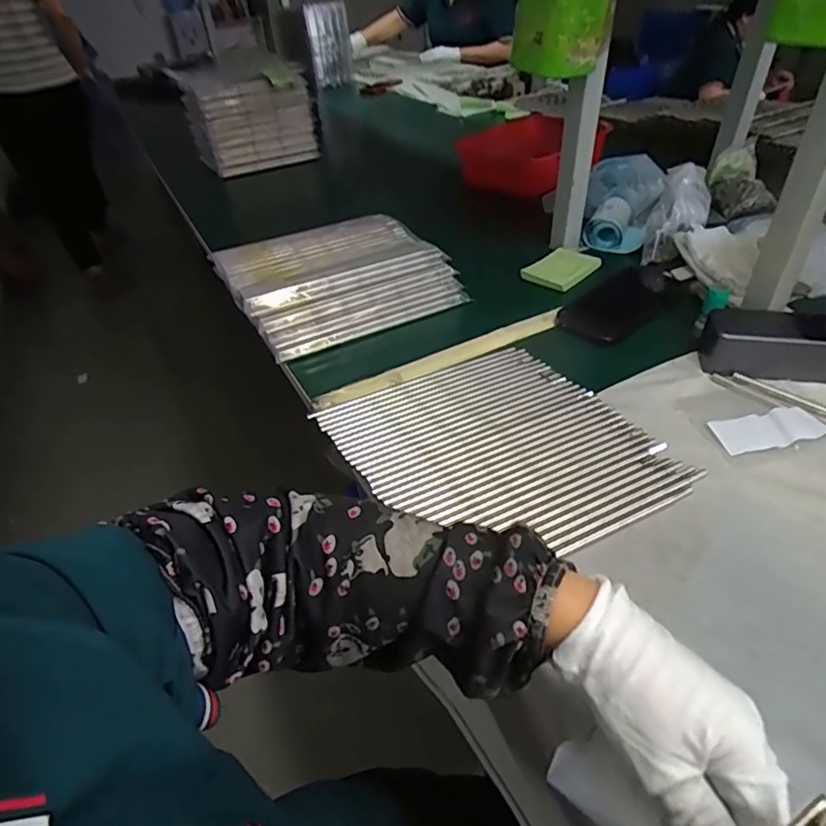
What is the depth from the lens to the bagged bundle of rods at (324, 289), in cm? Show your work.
Edge pixels: (243, 313), (440, 249)
True size across the view ~ 26.7 cm
Size in the image = sqrt((440 - 243)**2 + (313 - 249)**2) = 207 px
Focal length ~ 550 px
Distance from the camera = focal length * true size / size in the image = 550 * 26.7 / 207 = 70.9 cm
